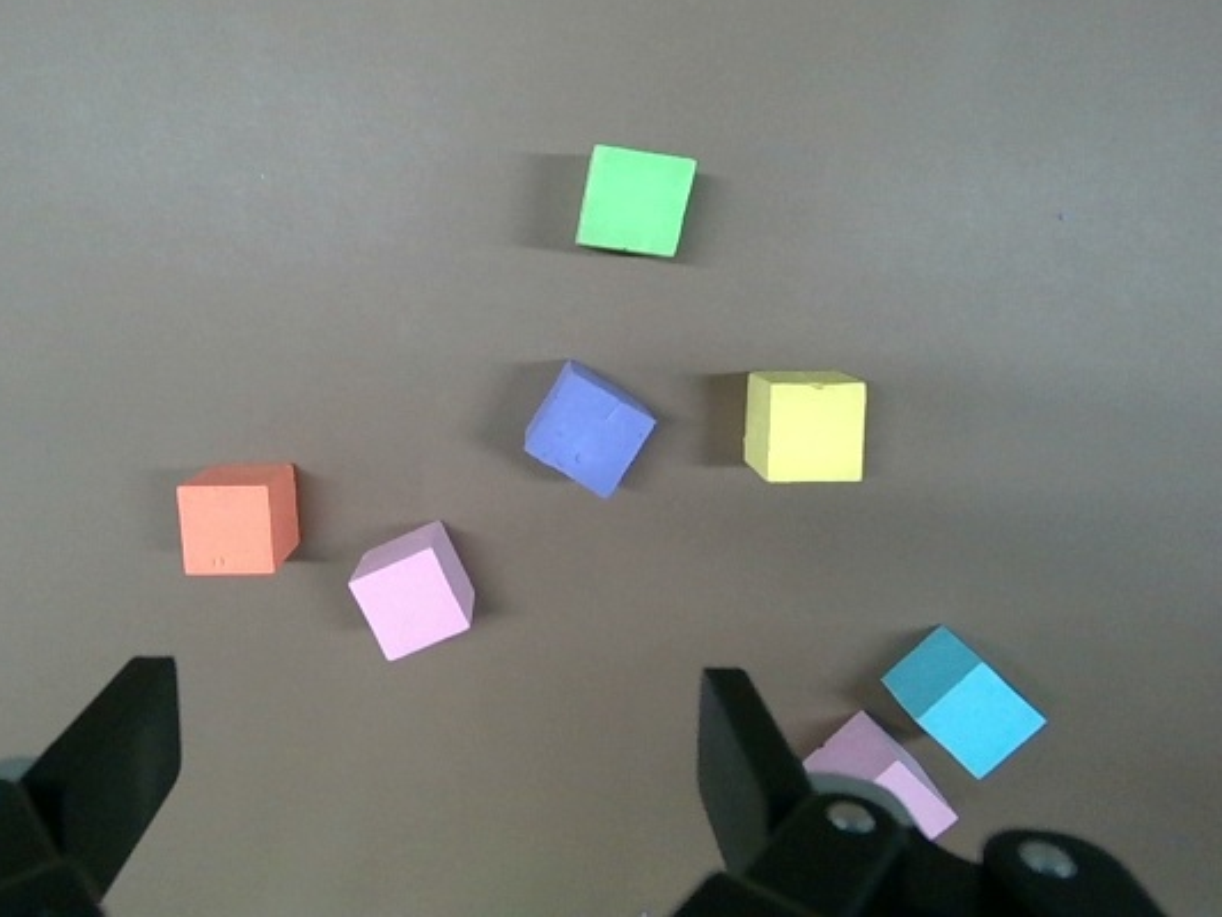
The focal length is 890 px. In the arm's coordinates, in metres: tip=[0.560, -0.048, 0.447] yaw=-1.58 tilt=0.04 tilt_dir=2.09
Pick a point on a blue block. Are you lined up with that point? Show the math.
Blue block: pixel (588, 434)
Spot straight below the gripper: (505, 395)
Error right in the image ≈ 0.052 m
Error up in the image ≈ -0.018 m
Image right, in the arm's axes = (cos(yaw), sin(yaw)) = (cos(-1.58), sin(-1.58)) = (-0.009, -1.000)
Image up, in the arm's axes = (-sin(yaw), cos(yaw)) = (1.000, -0.009)
Move = error right * image right + error up * image up = 0.052 * (-0.009, -1.000) + (-0.018) * (1.000, -0.009) = (-0.018, -0.052) m
Target = tip + move = (0.560, -0.048) + (-0.018, -0.052) = (0.542, -0.100) m
Length of the move = sqrt((-0.018)^2 + (-0.052)^2) = 0.055 m
Lined up (within 0.02 m)? 0.055 >= 0.02, so no
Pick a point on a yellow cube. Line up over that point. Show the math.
Yellow cube: pixel (805, 413)
Spot straight below the gripper: (505, 395)
Error right in the image ≈ 0.187 m
Error up in the image ≈ -0.006 m
Image right, in the arm's axes = (cos(yaw), sin(yaw)) = (cos(-1.58), sin(-1.58)) = (-0.009, -1.000)
Image up, in the arm's axes = (-sin(yaw), cos(yaw)) = (1.000, -0.009)
Move = error right * image right + error up * image up = 0.187 * (-0.009, -1.000) + (-0.006) * (1.000, -0.009) = (-0.008, -0.187) m
Target = tip + move = (0.560, -0.048) + (-0.008, -0.187) = (0.552, -0.235) m
Length of the move = sqrt((-0.008)^2 + (-0.187)^2) = 0.187 m
Lined up before moving (within 0.02 m)? 0.187 >= 0.02, so no
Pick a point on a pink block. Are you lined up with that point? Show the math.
Pink block: pixel (409, 583)
Spot straight below the gripper: (505, 395)
Error right in the image ≈ -0.063 m
Error up in the image ≈ -0.114 m
Image right, in the arm's axes = (cos(yaw), sin(yaw)) = (cos(-1.58), sin(-1.58)) = (-0.009, -1.000)
Image up, in the arm's axes = (-sin(yaw), cos(yaw)) = (1.000, -0.009)
Move = error right * image right + error up * image up = -0.063 * (-0.009, -1.000) + (-0.114) * (1.000, -0.009) = (-0.113, 0.064) m
Target = tip + move = (0.560, -0.048) + (-0.113, 0.064) = (0.447, 0.016) m
Length of the move = sqrt((-0.113)^2 + 0.064^2) = 0.130 m
Lined up (within 0.02 m)? 0.130 >= 0.02, so no
